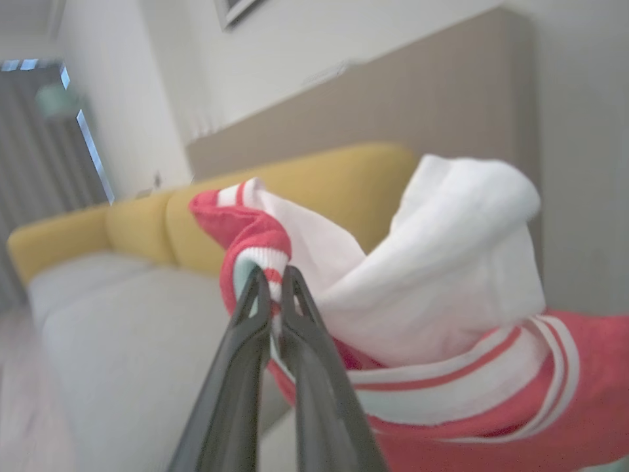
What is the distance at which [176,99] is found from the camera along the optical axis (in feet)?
5.604

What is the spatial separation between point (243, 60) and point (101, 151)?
1.859 meters

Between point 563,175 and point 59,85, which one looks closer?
point 563,175

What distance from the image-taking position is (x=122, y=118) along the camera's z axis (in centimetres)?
208.0

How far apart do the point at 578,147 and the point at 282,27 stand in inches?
44.81

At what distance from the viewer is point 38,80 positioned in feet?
8.887

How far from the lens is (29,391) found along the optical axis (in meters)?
1.333

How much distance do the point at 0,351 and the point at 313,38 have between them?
9.256 ft

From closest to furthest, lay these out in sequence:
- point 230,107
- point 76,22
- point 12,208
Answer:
point 230,107 < point 76,22 < point 12,208

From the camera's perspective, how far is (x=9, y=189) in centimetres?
250.5

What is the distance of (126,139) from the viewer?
7.051ft

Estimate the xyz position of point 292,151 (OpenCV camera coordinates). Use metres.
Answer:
(-0.079, -0.295, 1.132)

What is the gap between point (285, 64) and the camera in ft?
4.544

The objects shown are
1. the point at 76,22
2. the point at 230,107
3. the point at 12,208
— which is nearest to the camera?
the point at 230,107

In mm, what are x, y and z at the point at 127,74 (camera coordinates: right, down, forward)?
(-1134, -990, 1832)

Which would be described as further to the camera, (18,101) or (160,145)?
(18,101)

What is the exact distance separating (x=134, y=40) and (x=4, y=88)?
202.6 cm

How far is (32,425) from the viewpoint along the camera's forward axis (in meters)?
1.086

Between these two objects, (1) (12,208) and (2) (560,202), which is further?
(1) (12,208)

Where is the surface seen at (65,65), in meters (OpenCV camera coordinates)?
(-2.240, -1.561, 2.626)

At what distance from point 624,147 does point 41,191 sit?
3.770m

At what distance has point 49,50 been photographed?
2597 mm

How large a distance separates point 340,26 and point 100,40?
5.780ft
